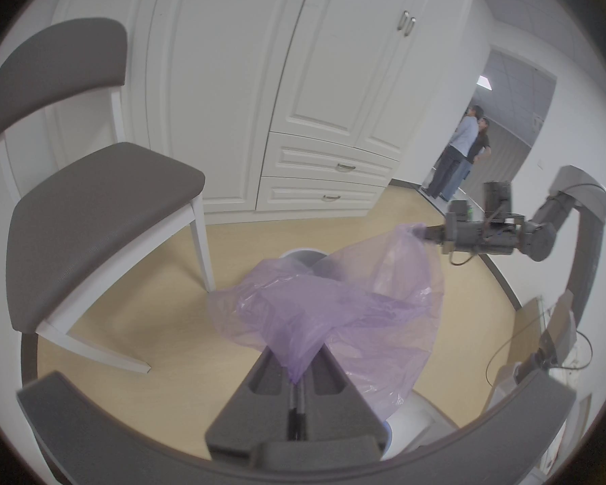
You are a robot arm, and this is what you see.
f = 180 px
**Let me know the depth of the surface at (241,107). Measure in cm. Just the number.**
44.0

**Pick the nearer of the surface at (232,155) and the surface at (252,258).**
surface at (232,155)

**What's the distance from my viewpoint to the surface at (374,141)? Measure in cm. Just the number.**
73.6

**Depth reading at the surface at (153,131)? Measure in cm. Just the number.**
36.8

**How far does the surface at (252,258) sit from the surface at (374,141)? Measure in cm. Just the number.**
77.9

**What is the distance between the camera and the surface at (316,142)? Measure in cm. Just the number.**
64.0

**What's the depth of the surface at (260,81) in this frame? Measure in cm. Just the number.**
40.0

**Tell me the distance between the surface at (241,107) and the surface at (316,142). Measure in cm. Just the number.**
31.6

